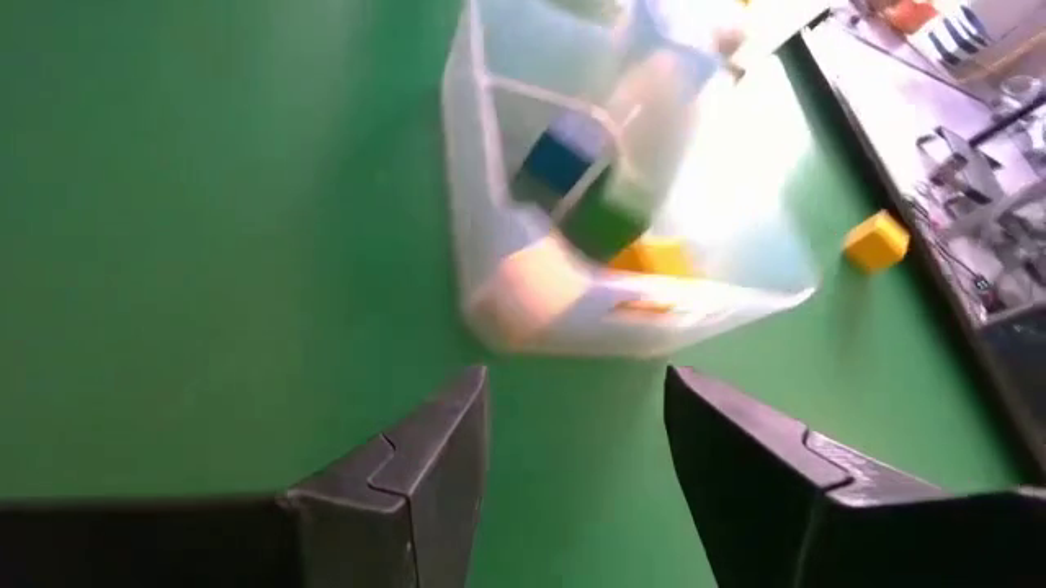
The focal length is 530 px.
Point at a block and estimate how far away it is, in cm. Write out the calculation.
Pixel: (876, 239)
Opposite edges: (855, 265), (898, 222)
Apparent span = sqrt((898 - 855)^2 + (265 - 222)^2) = 61 px
Real span: about 4.5 cm
Depth = focal length * real span / apparent span = 530 * 4.5 / 61 = 39.1 cm
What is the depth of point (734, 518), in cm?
7.6
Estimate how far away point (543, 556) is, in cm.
20.0
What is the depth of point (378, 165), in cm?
25.0
